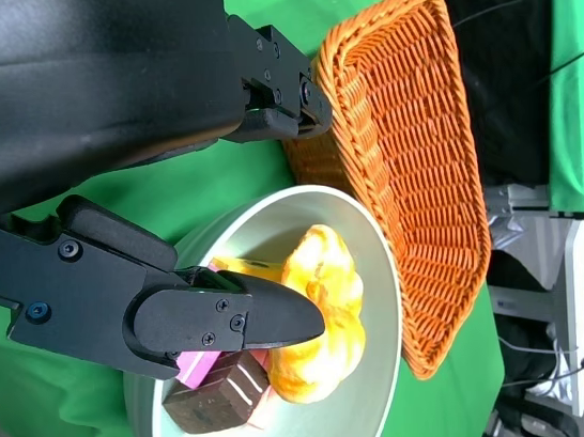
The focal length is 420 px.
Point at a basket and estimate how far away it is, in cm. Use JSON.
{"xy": [398, 149], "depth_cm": 41.7}
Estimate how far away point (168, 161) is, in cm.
27.2
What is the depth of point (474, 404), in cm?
67.0
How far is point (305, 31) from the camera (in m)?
0.352
